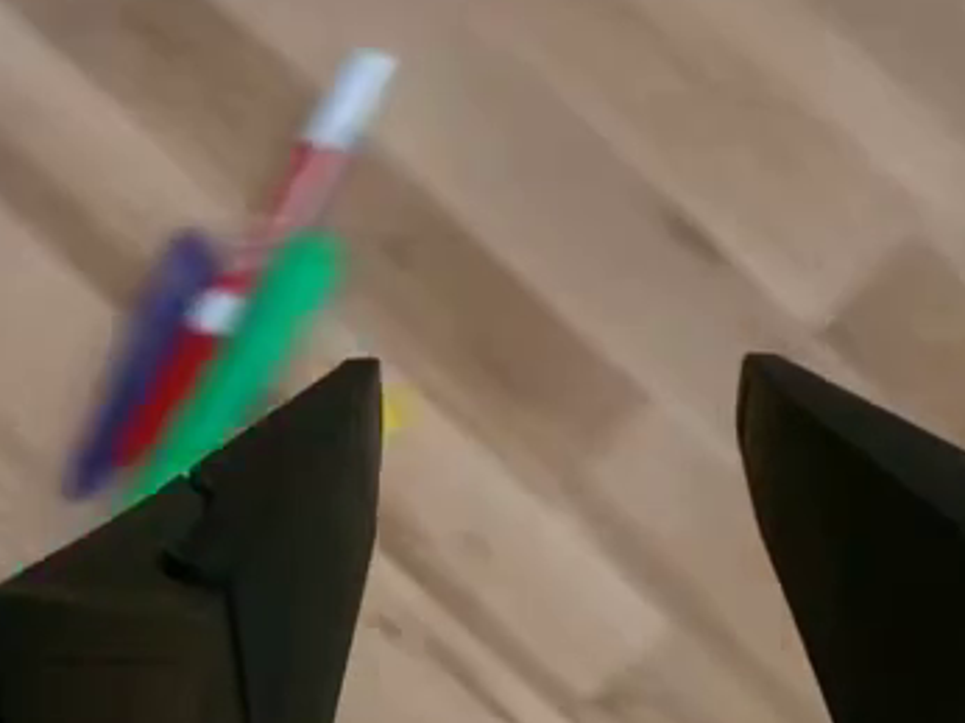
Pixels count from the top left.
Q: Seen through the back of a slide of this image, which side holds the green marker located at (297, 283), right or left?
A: right
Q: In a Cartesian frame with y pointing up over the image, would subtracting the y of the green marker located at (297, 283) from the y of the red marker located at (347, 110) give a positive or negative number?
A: positive
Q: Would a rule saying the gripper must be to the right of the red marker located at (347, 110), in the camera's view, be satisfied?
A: yes
